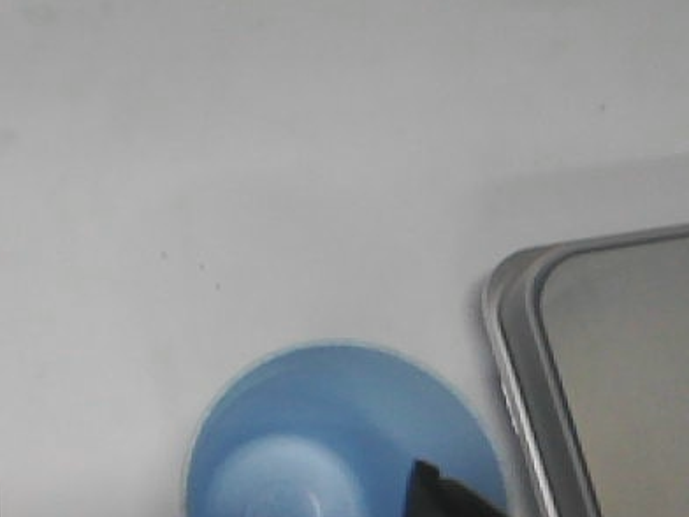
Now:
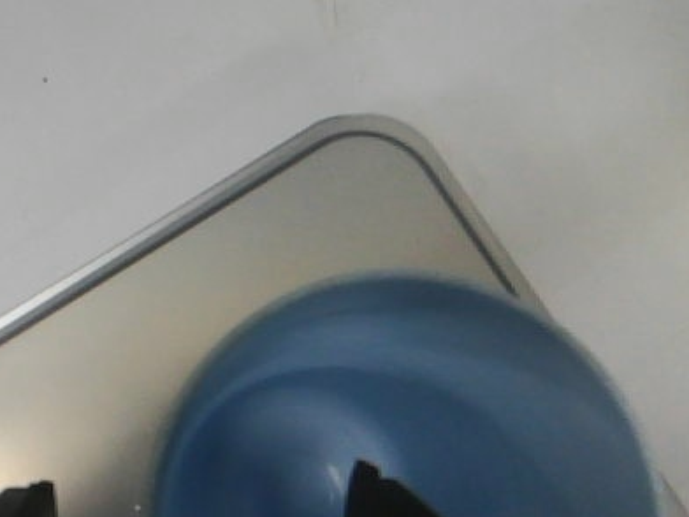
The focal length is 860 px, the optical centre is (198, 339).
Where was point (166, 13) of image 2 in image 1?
out of view
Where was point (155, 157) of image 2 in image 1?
[670, 184]
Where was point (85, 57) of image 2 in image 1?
[637, 98]
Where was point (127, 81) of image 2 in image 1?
[663, 125]
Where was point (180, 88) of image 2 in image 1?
out of view
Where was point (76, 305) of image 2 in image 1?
[642, 246]
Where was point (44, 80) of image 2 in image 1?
[602, 102]
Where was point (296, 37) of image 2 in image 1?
out of view
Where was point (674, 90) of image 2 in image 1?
out of view
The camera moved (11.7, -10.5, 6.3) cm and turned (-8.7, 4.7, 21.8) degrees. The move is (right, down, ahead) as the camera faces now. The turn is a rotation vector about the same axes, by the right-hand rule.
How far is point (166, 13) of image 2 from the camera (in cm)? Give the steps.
Match in image 1: out of view, so can't triangulate
Depth ≈ 25.4 cm
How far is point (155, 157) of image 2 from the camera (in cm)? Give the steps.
Match in image 1: (670, 184)
Lens distortion: small
Without the rotation = (670, 184) rotated by (8.7, -4.7, -21.8) degrees = (490, -101)
Shift in x = 490 − 155 = 335 px
Pixels from centre = 490 − 198 = 292 px
Depth = (focal length × move right − pixels from centre × move ahead) ÷ shift = (860 × 11.7 − 292 × 6.3) ÷ 335 = (10062 − 1839.6) ÷ 335 = 8222.4 ÷ 335 = 24.5 cm
